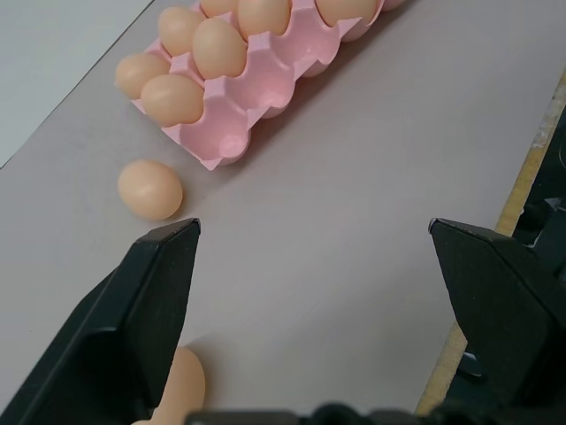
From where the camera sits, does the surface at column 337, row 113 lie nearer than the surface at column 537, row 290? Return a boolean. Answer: false
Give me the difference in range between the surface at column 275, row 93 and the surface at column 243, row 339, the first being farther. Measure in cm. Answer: 5.2 cm
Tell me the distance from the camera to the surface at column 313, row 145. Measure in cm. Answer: 24.1 cm
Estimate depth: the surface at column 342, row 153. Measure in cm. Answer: 23.1 cm
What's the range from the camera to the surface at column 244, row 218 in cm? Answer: 23.1 cm
